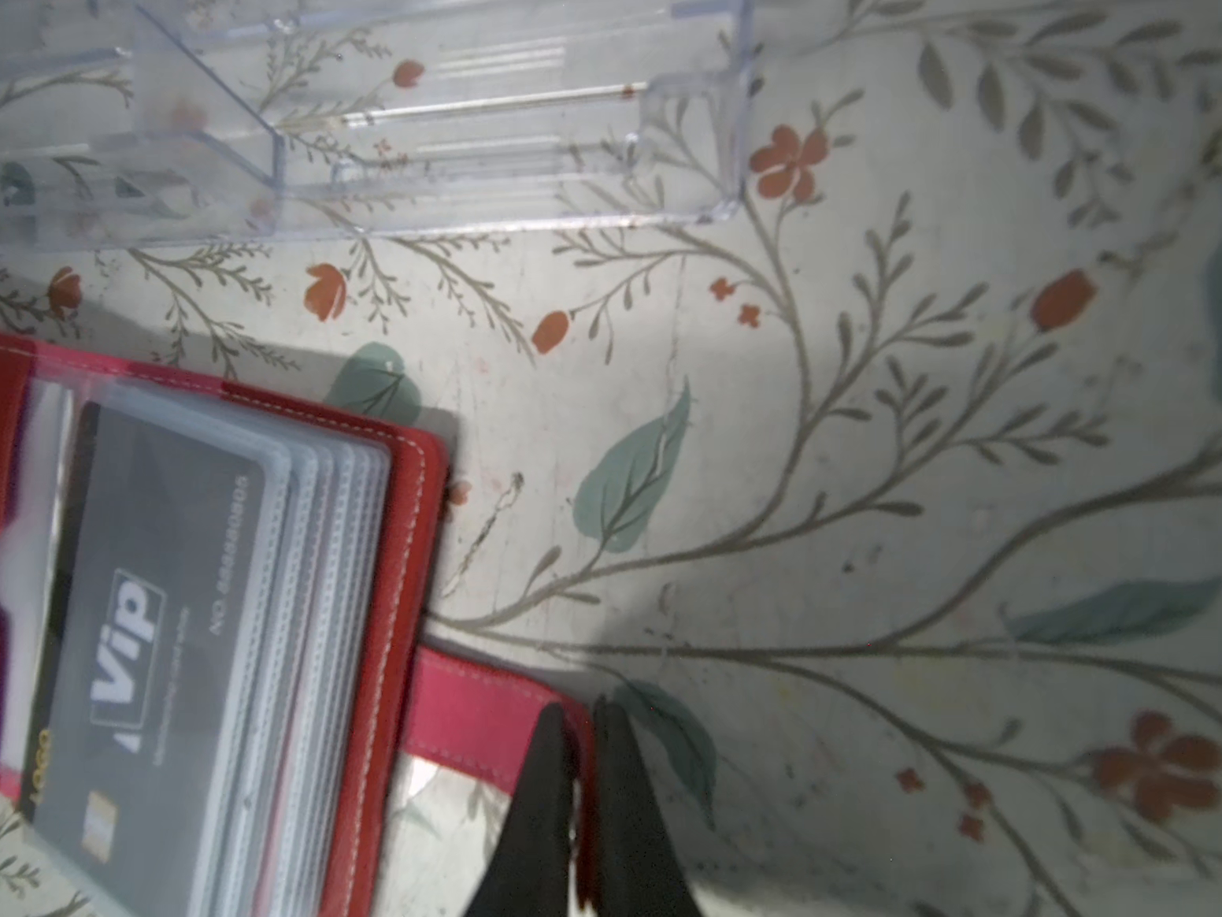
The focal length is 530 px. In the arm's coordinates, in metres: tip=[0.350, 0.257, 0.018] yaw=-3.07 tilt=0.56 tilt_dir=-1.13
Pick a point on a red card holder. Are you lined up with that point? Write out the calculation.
Red card holder: at (490, 702)
Where the gripper would land: (594, 739)
Error right in the image ≈ -0.022 m
Error up in the image ≈ 0.003 m
Image right, in the arm's axes = (cos(yaw), sin(yaw)) = (cos(-3.07), sin(-3.07)) = (-0.997, -0.072)
Image up, in the arm's axes = (-sin(yaw), cos(yaw)) = (0.072, -0.997)
Move = error right × image right + error up × image up = -0.022 × (-0.997, -0.072) + 0.003 × (0.072, -0.997) = (0.022, -0.001) m
New position = tip + move = (0.350, 0.257) + (0.022, -0.001) = (0.372, 0.256) m
Length of the move = √(0.022² + (-0.001)²) = 0.022 m
Lined up (within 0.02 m)? 0.022 ≥ 0.02, so no
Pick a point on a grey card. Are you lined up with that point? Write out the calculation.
Grey card: at (127, 790)
Where the gripper would land: (594, 739)
Error right in the image ≈ -0.087 m
Error up in the image ≈ -0.013 m
Image right, in the arm's axes = (cos(yaw), sin(yaw)) = (cos(-3.07), sin(-3.07)) = (-0.997, -0.072)
Image up, in the arm's axes = (-sin(yaw), cos(yaw)) = (0.072, -0.997)
Move = error right × image right + error up × image up = -0.087 × (-0.997, -0.072) + (-0.013) × (0.072, -0.997) = (0.086, 0.019) m
New position = tip + move = (0.350, 0.257) + (0.086, 0.019) = (0.436, 0.276) m
Length of the move = √(0.086² + 0.019²) = 0.088 m
Lined up (within 0.02 m)? 0.088 ≥ 0.02, so no
